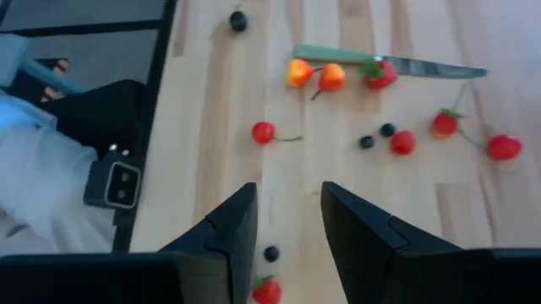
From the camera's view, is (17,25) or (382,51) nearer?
(382,51)

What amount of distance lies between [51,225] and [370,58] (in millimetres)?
468

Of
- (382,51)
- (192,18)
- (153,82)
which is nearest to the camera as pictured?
(382,51)

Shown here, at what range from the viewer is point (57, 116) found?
68.0 cm

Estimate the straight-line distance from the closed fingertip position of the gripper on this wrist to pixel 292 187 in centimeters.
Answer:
18.7

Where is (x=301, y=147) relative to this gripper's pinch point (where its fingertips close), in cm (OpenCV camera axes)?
(2.6, -2.3, 19.9)

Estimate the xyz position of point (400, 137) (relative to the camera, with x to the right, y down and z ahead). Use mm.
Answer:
(134, -14, 280)

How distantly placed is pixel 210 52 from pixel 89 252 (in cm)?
31.8

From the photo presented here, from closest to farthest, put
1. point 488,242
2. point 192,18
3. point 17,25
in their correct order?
point 488,242 → point 192,18 → point 17,25

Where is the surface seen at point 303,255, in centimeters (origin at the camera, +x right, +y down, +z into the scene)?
(3.4, 10.3, 27.1)

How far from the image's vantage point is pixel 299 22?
14.32 inches

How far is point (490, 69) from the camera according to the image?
307 mm

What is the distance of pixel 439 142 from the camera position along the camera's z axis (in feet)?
0.950

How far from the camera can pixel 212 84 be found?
0.350 m

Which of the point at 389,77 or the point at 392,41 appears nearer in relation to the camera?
the point at 389,77

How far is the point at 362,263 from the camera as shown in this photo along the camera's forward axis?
0.078 m

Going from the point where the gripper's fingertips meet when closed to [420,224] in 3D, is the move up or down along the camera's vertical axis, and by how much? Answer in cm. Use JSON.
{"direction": "down", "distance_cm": 5.3}

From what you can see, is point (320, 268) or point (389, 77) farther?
point (389, 77)

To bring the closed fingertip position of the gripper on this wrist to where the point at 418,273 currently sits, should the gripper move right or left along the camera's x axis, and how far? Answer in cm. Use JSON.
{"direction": "right", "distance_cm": 1.9}

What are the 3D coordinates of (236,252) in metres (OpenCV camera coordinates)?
(-0.008, 0.024, 0.066)

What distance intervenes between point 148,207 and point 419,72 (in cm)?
34.6

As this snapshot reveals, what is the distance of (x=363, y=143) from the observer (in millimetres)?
293

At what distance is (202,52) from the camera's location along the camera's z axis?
369 millimetres

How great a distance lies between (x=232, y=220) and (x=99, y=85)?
164.0cm

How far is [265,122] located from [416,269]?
0.277 m

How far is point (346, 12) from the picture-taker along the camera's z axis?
359mm

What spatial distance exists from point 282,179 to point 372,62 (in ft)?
0.522
